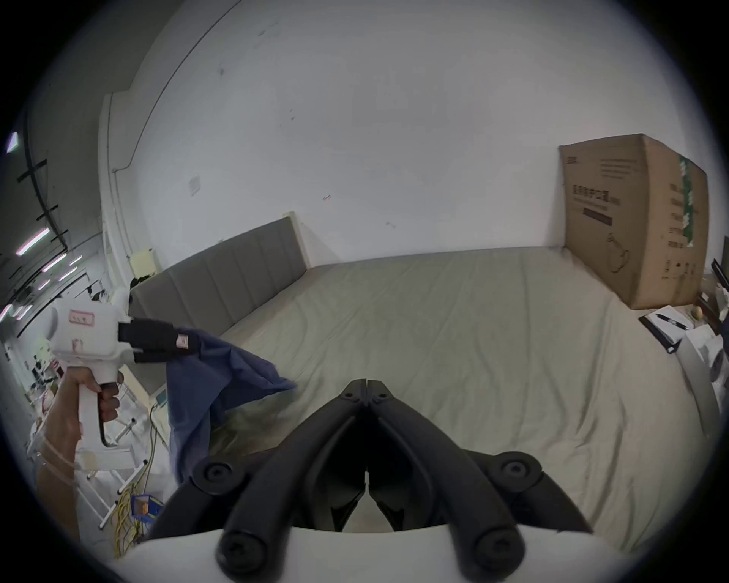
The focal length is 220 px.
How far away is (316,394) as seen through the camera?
412mm

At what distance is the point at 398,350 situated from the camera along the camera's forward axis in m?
0.48

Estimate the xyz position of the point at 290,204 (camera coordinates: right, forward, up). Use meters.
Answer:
(-0.464, 1.233, 0.552)

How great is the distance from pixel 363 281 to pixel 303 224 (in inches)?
25.34

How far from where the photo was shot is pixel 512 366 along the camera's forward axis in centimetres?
34.2

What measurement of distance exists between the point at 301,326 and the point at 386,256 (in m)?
0.68

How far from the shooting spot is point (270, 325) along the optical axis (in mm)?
745

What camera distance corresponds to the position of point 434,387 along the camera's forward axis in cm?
36.4

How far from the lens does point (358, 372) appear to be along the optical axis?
44.9 cm

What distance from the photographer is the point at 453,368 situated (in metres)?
0.39

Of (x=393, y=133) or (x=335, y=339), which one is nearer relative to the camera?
(x=335, y=339)

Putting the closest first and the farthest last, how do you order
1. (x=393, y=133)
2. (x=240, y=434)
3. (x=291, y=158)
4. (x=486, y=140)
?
(x=240, y=434) → (x=486, y=140) → (x=393, y=133) → (x=291, y=158)

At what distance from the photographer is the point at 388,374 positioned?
16.68 inches

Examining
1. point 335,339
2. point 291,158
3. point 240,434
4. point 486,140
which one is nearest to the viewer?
point 240,434

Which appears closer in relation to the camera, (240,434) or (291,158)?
(240,434)

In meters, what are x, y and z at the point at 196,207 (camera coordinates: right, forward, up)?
(-1.598, 1.553, 0.812)

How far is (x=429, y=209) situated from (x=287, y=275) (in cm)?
83.9

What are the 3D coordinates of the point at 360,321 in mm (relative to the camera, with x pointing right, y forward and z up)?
(-10, 632, -86)

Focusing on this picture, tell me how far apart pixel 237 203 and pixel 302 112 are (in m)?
0.83

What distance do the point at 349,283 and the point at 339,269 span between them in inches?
9.84

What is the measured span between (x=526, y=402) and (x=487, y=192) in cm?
90.9

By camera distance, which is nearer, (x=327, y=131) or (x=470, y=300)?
(x=470, y=300)

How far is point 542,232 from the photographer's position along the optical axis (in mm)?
795
